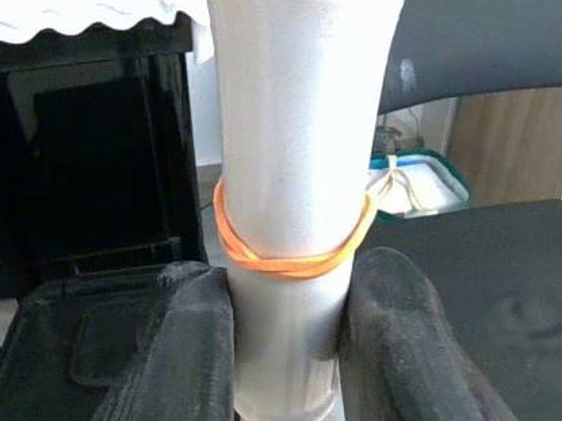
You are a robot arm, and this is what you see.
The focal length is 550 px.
> What's the spatial distance between the surface at x=152, y=34 and the surface at x=400, y=326?
~649 millimeters
> What is the depth value of the surface at x=121, y=3?
~615 millimeters
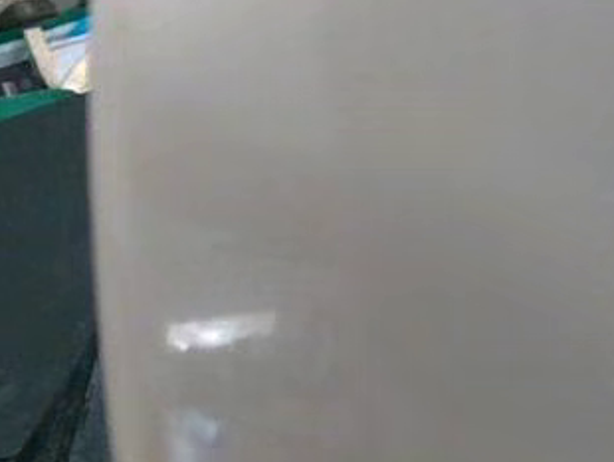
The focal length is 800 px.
> What's the spatial distance between the surface at x=478, y=385 and the surface at x=375, y=225?
~14 millimeters
> What is the depth value of the surface at x=478, y=385?
~62 millimeters
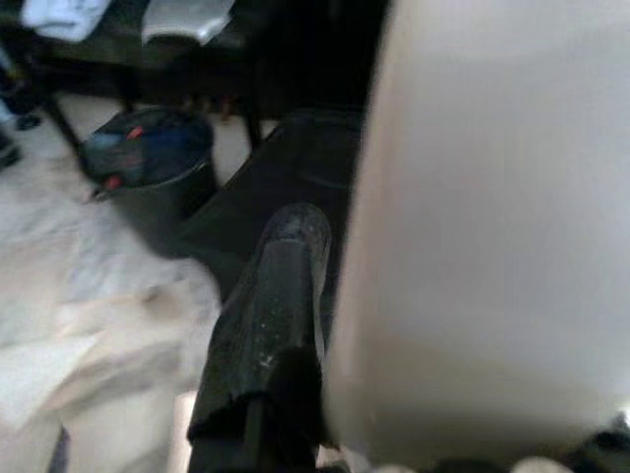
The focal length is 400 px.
> What's the spatial distance between the surface at x=143, y=168 and the surface at x=432, y=326?
~836 millimeters
> What is the depth value of the surface at x=195, y=50?
~744 millimeters
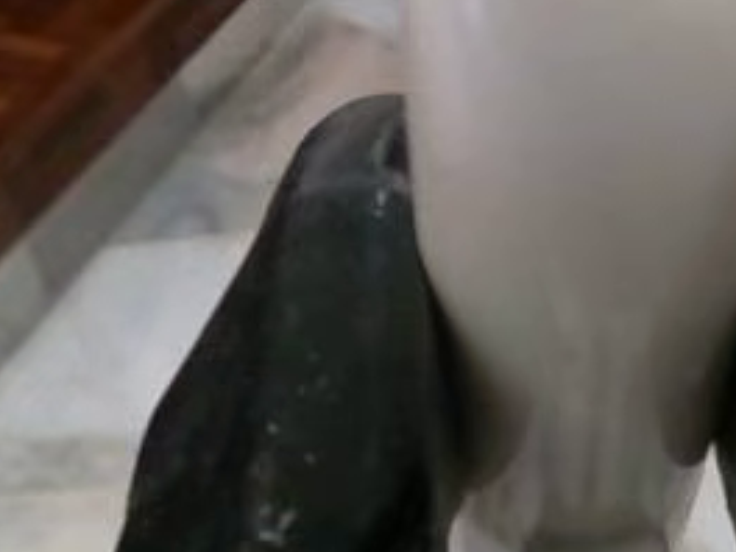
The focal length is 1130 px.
> What's the spatial distance between the surface at x=631, y=414 and the surface at x=614, y=319?
~9 millimeters
> What is the depth value of the surface at x=533, y=216?
~60 millimeters
